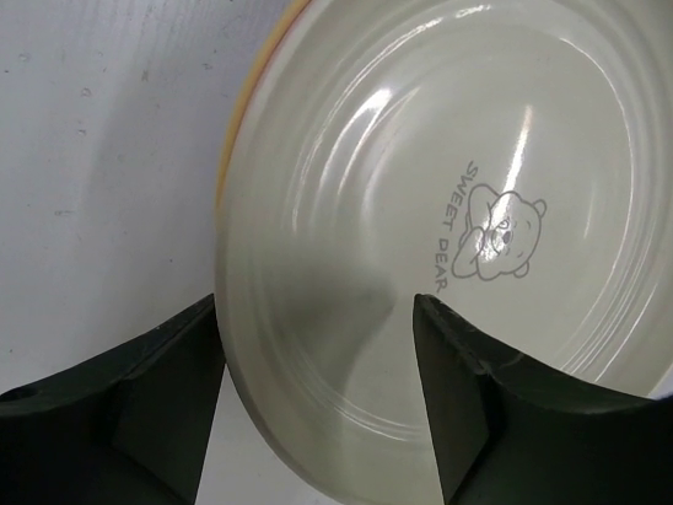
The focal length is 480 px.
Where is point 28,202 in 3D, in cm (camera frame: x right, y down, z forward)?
(-10.6, -1.7, 16.4)

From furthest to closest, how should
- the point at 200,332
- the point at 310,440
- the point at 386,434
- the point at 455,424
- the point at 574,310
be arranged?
the point at 574,310 > the point at 386,434 > the point at 310,440 > the point at 200,332 > the point at 455,424

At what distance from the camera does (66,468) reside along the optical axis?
6.4 centimetres

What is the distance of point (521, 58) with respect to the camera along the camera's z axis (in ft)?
0.515

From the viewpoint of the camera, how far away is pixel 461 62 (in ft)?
0.495

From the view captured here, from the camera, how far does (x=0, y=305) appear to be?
0.174 m

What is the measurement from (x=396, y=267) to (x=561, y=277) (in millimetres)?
77

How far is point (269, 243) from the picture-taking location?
13.3 centimetres

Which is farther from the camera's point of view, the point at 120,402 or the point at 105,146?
the point at 105,146

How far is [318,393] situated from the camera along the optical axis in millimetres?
155

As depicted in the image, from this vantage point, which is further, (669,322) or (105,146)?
(669,322)

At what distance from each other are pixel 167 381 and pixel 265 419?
0.042 m

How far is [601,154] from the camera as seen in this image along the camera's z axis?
18.0 centimetres

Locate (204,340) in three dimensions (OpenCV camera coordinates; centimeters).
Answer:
(-3.5, 2.3, 12.6)

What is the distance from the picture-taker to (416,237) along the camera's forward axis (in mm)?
163

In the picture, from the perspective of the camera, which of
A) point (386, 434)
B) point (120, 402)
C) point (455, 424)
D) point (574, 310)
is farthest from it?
point (574, 310)

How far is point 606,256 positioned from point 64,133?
0.209 meters

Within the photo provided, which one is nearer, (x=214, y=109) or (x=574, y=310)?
(x=214, y=109)

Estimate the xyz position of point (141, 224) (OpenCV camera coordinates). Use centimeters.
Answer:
(-7.2, -1.0, 17.6)

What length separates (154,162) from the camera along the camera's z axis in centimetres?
16.9

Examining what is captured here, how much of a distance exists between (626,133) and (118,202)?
0.623 ft

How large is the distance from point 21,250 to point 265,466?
0.481 ft

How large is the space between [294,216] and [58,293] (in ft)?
0.339
